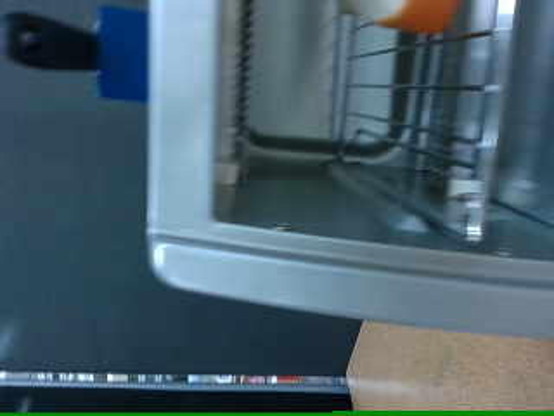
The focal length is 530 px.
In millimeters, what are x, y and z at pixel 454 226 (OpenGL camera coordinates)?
(66, -7, -208)

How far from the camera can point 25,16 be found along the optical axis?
23.2cm

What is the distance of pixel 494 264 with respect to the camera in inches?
7.17

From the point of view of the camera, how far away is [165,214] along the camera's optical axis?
0.622ft

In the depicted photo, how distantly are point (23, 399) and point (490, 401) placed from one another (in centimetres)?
64.8

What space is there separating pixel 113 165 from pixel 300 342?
0.366 meters

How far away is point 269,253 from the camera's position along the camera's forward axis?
0.601 feet

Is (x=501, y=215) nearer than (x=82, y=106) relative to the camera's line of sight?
Yes

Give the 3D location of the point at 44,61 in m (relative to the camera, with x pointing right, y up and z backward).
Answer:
(-0.113, 0.068, -0.249)

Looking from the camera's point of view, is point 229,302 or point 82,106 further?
point 229,302

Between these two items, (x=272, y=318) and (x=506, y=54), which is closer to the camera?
(x=506, y=54)

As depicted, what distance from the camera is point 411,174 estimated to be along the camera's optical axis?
1.182 ft

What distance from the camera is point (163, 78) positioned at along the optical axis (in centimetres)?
18.1

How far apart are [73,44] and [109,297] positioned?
1.579ft

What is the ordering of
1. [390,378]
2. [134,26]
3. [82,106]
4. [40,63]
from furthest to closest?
[390,378] → [82,106] → [134,26] → [40,63]

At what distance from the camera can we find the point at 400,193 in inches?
10.85

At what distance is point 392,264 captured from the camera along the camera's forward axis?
18.2 centimetres

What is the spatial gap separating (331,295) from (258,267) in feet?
0.088

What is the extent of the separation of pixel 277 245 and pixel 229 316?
1.839 feet

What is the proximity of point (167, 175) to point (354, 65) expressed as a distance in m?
0.244

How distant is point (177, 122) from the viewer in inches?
7.20

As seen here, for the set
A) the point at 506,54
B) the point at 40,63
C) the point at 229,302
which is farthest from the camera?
the point at 229,302

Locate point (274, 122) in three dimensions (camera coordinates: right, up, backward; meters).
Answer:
(-0.009, 0.064, -0.401)
